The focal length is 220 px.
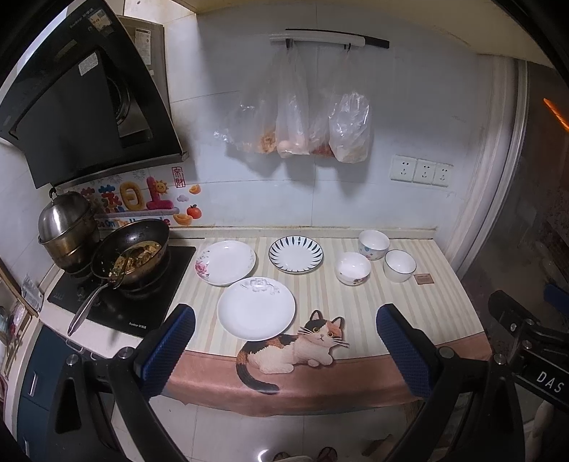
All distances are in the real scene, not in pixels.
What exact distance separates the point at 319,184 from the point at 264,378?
595mm

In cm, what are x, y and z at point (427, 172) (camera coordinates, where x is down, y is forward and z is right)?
(-21.5, 66.0, 51.1)

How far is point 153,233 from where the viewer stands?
0.701 meters

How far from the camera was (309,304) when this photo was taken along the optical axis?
0.597 m

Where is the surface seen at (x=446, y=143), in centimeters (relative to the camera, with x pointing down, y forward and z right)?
(-31.6, 58.3, 56.9)

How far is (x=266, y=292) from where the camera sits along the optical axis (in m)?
0.623

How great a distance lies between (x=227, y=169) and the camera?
27.23 inches

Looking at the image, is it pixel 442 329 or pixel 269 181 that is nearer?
pixel 442 329

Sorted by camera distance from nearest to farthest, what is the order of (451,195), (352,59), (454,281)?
(352,59)
(454,281)
(451,195)

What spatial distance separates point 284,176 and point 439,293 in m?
0.656

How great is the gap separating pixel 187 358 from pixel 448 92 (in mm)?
1104

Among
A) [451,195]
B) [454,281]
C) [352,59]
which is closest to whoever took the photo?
[352,59]

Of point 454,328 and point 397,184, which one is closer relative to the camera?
point 454,328

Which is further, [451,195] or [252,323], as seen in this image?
[451,195]

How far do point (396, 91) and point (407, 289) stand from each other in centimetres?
62.0

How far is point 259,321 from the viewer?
552mm

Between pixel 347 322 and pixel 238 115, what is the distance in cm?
61.7

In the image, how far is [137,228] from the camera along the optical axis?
0.702 m

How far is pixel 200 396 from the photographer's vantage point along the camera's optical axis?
1.382ft

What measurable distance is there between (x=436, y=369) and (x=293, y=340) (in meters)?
0.500

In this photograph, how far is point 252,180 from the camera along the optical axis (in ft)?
2.348

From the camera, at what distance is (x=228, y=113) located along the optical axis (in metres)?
0.521

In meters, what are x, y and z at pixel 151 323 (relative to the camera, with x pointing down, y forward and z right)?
(0.265, 0.521, -0.388)
